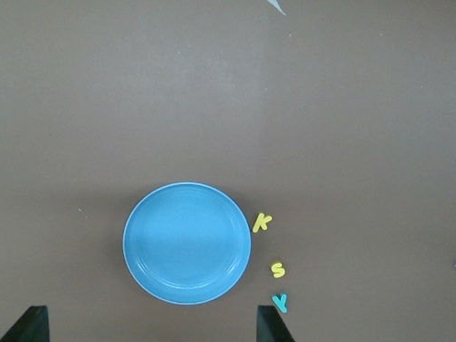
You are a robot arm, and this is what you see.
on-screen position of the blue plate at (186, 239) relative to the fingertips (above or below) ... Above.
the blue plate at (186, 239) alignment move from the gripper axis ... Right 2.6 cm / down 6.9 cm.
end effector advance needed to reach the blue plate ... 40.1 cm.
